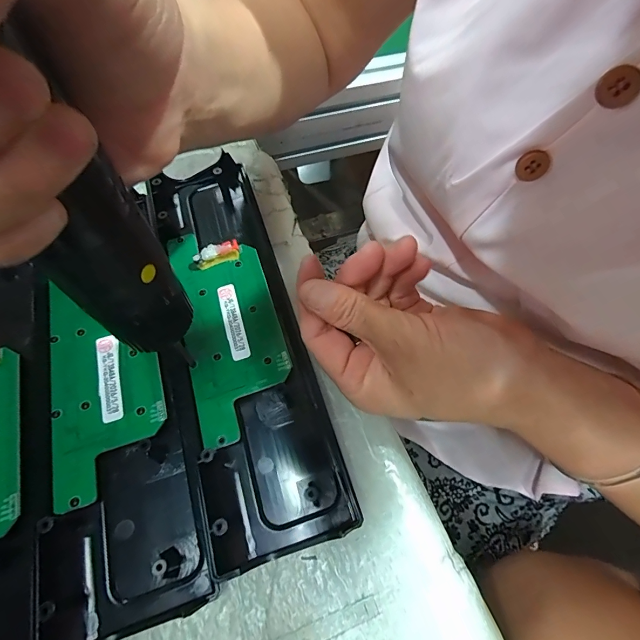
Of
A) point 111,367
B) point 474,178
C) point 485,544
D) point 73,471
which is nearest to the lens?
point 474,178

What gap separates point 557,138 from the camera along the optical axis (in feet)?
0.423

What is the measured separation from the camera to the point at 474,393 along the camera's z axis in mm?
155

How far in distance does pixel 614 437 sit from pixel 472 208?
4.58 inches

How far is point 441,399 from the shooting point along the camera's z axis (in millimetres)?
161

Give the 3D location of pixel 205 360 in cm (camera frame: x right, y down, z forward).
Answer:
(-6.4, 2.2, 20.6)

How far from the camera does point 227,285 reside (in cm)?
22.7

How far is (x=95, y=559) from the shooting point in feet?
0.545

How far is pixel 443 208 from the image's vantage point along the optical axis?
0.570 ft

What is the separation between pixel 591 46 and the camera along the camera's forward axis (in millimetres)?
120

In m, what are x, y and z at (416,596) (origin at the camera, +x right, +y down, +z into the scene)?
(0.043, 0.125, 0.167)

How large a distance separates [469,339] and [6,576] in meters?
0.223

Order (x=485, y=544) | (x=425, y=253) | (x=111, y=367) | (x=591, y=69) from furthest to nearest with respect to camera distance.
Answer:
(x=485, y=544)
(x=425, y=253)
(x=111, y=367)
(x=591, y=69)

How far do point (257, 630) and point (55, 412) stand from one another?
142mm

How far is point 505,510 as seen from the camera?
1.101 feet

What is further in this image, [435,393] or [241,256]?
[241,256]

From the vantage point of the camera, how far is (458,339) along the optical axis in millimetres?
158

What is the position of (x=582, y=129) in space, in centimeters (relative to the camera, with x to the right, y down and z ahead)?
(8.8, -6.4, 12.4)

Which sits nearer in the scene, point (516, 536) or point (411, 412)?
point (411, 412)

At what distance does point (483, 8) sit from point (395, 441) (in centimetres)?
18.9

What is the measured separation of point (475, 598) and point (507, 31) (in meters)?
0.229

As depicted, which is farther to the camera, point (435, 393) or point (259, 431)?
point (259, 431)

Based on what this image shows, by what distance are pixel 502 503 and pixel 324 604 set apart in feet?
0.775
